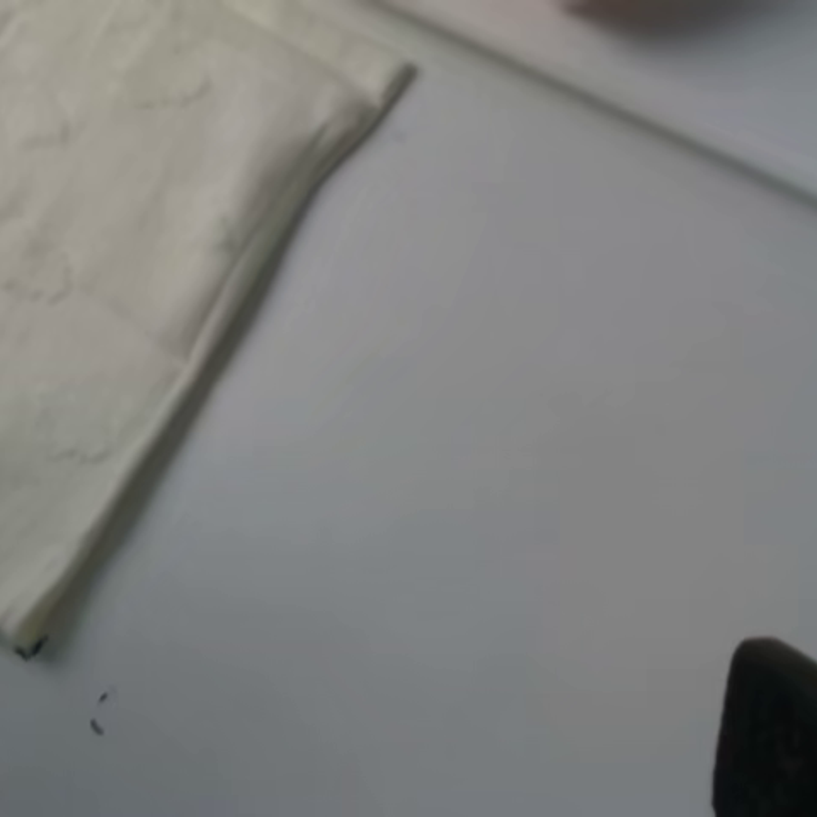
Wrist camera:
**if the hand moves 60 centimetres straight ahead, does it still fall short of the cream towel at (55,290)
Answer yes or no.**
no

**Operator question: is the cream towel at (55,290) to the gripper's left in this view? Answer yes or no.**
yes

